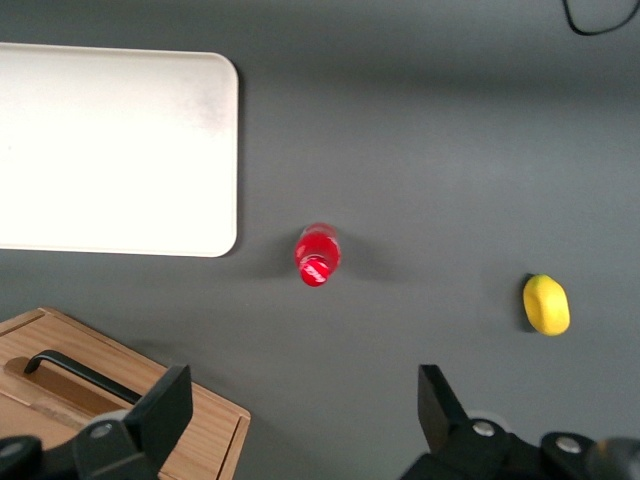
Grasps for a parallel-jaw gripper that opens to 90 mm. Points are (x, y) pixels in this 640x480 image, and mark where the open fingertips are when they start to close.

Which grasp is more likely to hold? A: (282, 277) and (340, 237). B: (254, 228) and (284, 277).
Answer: A

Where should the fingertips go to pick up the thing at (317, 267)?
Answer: [[290, 257], [342, 259]]

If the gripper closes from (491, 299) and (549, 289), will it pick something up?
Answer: No

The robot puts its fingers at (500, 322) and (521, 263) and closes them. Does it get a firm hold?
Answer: No

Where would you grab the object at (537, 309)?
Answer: [[533, 333], [559, 276]]

